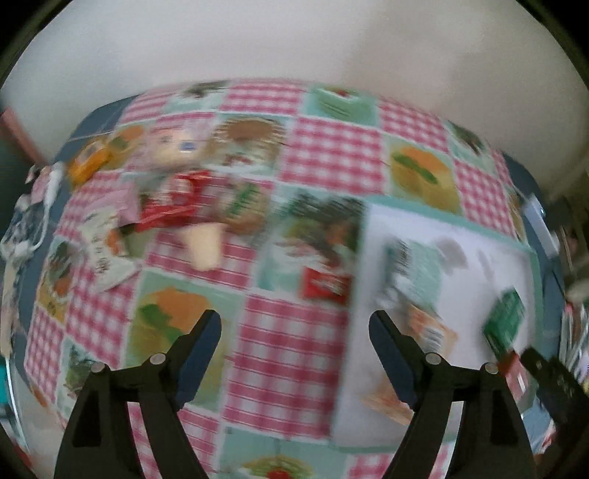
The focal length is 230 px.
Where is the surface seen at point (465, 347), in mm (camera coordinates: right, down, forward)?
(178, 98, 169)

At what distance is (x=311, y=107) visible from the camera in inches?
10.98

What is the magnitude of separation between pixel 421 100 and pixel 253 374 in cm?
48.2

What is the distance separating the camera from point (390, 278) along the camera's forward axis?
0.575 ft

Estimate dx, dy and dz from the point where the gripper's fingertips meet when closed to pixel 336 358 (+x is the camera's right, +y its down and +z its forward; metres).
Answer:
(0.036, 0.054, 0.043)

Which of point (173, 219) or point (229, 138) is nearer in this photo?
point (173, 219)

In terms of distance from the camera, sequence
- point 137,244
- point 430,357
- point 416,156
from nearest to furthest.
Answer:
point 430,357, point 137,244, point 416,156

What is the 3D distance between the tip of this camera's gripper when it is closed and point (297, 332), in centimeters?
6.1

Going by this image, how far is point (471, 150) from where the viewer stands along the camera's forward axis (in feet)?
0.879

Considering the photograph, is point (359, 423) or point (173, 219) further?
point (173, 219)

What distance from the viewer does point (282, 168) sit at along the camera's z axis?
0.801 ft

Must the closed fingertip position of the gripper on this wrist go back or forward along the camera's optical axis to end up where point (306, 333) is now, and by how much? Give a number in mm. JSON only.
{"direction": "forward", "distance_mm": 51}

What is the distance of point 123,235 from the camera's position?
0.214 metres

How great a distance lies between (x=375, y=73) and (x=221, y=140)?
285 millimetres

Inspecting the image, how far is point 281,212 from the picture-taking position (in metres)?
0.224

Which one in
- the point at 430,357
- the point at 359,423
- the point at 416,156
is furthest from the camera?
the point at 416,156

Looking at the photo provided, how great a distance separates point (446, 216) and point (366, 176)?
10.2cm

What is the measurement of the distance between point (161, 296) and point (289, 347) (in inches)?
5.14

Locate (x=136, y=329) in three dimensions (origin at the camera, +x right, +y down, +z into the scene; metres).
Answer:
(-0.156, 0.076, 0.176)

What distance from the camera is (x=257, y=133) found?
10.46 inches

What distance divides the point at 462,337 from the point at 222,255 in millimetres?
258

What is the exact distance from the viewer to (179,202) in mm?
187

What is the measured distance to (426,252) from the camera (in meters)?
0.180

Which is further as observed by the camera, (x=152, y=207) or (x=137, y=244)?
(x=137, y=244)

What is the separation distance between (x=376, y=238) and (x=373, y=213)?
0.088 ft

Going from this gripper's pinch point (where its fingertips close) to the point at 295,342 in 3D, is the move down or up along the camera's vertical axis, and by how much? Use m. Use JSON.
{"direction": "down", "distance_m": 0.040}

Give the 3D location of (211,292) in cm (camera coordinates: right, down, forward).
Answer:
(-7.4, 3.6, 19.4)
